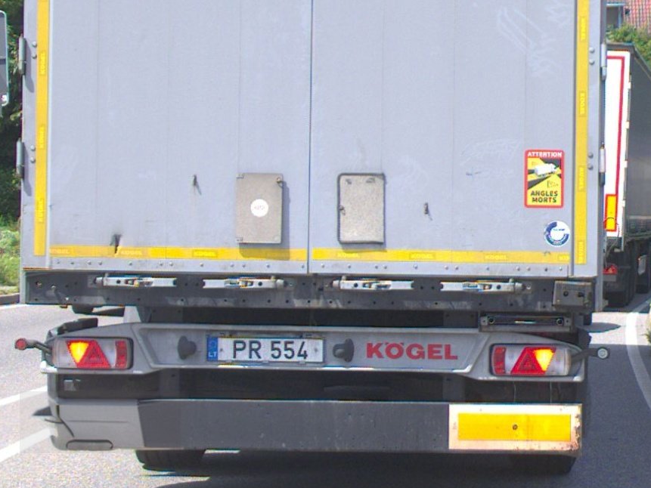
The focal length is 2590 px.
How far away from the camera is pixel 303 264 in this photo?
11265mm

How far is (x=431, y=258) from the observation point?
36.6 feet

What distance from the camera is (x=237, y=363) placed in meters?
11.5

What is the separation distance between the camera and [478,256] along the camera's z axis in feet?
37.2

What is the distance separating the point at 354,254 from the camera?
1123 centimetres

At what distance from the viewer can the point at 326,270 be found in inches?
445

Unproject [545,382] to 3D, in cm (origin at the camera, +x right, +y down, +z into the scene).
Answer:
(116, 72, 1360)

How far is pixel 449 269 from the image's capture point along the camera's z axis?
11147 mm

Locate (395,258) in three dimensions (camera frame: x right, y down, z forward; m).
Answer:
(0.30, 0.06, 11.19)

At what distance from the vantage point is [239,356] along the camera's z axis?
1145 centimetres

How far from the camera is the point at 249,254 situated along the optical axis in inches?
445
